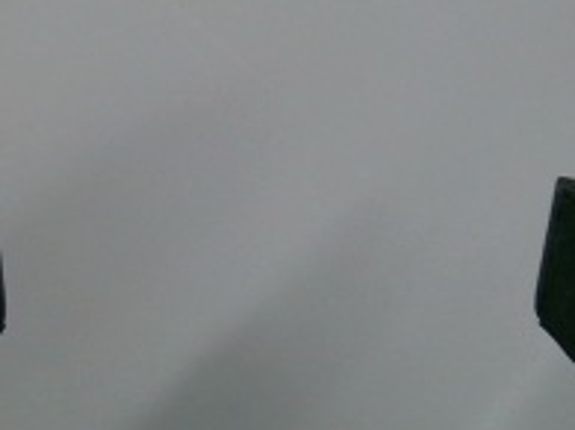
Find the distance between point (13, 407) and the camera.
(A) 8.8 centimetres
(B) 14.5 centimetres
B
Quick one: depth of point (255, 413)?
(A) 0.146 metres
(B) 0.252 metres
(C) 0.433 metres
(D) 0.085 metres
A
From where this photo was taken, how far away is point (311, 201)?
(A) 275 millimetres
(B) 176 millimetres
B
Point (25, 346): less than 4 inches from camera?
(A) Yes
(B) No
B
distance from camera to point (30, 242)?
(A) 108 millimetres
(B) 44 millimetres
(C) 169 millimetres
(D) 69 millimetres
C
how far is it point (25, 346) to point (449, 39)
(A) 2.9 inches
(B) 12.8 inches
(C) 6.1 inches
C
